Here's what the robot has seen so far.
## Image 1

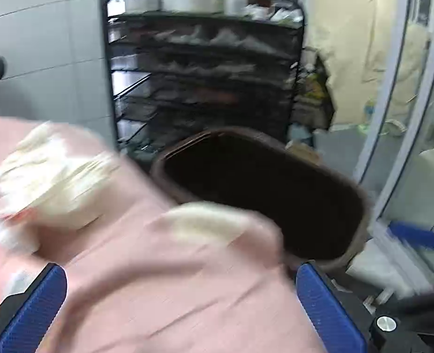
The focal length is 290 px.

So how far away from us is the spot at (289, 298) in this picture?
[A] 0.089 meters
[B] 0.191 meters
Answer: B
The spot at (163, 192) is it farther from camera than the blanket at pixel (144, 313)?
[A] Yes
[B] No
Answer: A
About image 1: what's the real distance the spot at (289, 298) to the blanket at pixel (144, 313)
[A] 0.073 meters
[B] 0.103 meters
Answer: B
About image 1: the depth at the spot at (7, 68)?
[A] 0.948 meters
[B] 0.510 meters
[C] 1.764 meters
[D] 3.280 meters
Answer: A
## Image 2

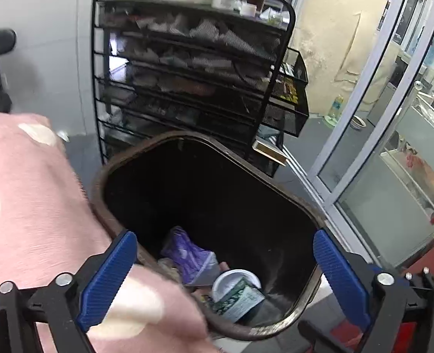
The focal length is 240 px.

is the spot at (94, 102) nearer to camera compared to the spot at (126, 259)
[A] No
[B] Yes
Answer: A
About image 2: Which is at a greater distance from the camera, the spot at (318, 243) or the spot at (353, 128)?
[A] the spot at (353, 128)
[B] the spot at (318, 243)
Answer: A
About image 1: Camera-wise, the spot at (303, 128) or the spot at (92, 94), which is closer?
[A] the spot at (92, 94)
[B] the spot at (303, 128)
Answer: B
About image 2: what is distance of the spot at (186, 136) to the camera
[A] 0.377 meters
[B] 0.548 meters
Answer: A
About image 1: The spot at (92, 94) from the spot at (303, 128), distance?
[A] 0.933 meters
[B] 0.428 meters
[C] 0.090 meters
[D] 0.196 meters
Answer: A
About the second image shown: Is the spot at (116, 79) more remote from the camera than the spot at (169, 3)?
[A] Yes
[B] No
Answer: A
